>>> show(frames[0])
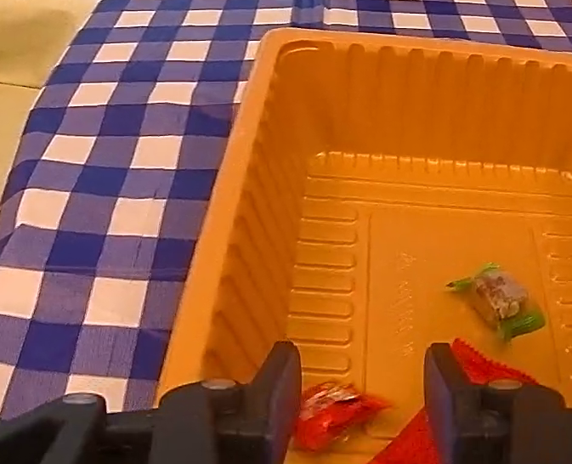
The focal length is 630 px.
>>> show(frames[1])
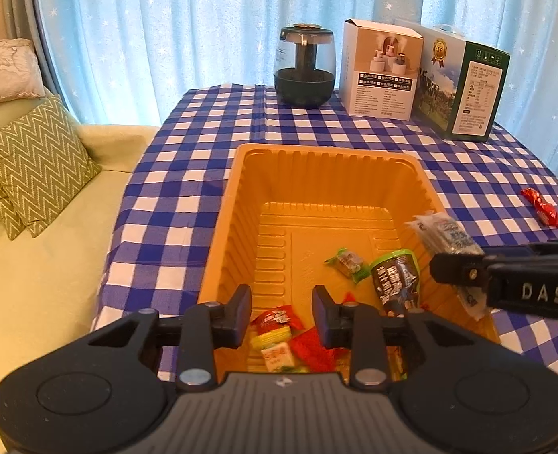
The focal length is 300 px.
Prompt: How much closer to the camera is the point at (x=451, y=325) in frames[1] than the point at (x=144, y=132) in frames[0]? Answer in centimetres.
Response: 29.9 cm

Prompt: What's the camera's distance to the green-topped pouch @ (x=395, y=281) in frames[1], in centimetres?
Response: ~24.5 cm

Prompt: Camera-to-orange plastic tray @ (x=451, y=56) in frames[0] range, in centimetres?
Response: ~32.1 cm

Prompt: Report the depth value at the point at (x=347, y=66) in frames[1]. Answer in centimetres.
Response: ~52.0 cm

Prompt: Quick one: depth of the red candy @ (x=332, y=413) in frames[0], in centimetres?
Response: ~23.9 cm

